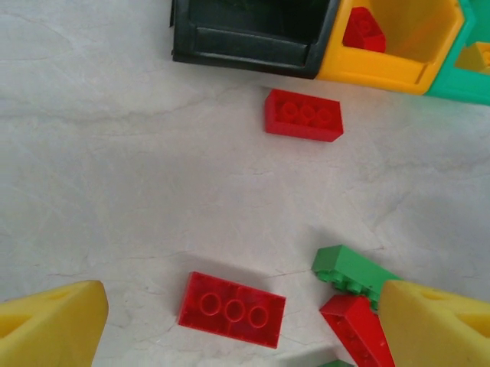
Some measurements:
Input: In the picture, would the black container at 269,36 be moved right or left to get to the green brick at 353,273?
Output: right
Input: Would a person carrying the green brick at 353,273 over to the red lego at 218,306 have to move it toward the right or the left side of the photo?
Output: left
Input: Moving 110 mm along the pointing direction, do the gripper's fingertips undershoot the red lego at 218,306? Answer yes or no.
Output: no
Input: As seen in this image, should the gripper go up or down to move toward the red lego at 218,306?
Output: down
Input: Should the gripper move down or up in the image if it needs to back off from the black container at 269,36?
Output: down
